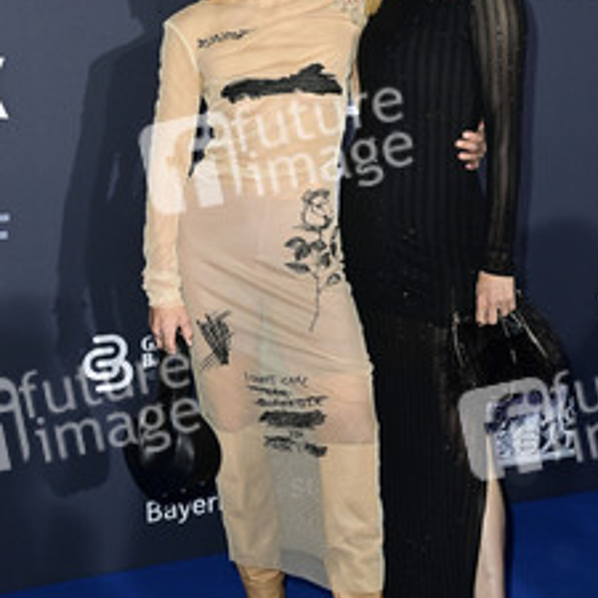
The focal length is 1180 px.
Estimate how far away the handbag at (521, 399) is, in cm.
227.5
